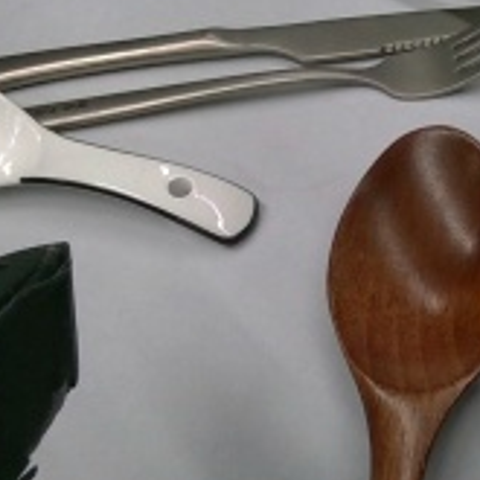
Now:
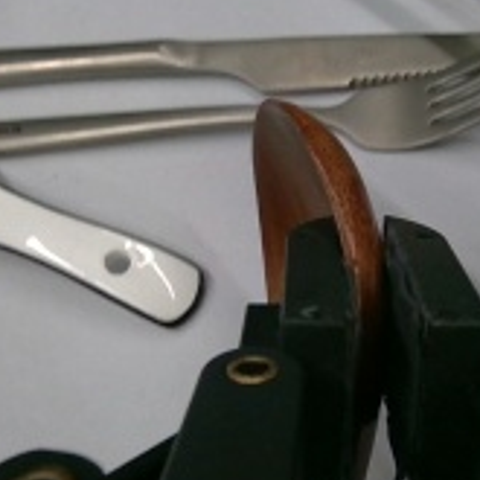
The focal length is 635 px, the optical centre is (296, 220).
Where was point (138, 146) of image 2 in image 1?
[191, 112]
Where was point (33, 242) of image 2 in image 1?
[101, 179]
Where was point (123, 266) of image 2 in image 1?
[185, 190]
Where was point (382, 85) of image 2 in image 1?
[410, 50]
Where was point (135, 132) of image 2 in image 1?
[189, 98]
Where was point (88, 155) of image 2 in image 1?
[147, 122]
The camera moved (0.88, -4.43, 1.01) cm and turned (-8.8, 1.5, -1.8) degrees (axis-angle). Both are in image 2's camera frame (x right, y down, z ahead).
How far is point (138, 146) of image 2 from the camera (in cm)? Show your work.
Same point in image 1: (191, 112)
Lens distortion: small
Corrected for the turn = (191, 112) rotated by (8.8, -1.5, 1.8) degrees = (174, 4)
Disparity in y = 4 - 146 = -142 px
Pixels from centre = 4 - 220 = -216 px
Depth = (focal length · move down - pixels from centre · move ahead) / disparity = (635 · (-4.43) - (-216) · 1.01) / (-142) = (-2813.05 - (-218.16)) / (-142) = -2594.89 / (-142) = 18.3 cm
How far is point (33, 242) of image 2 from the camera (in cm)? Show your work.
Same point in image 1: (101, 179)
Lens distortion: small
Corrected for the turn = (101, 179) rotated by (8.8, -1.5, 1.8) degrees = (81, 72)
Disparity in y = 72 - 242 = -170 px
Pixels from centre = 72 - 220 = -148 px
Depth = (focal length · move down - pixels from centre · move ahead) / disparity = (635 · (-4.43) - (-148) · 1.01) / (-170) = (-2813.05 - (-149.48)) / (-170) = -2663.57 / (-170) = 15.7 cm
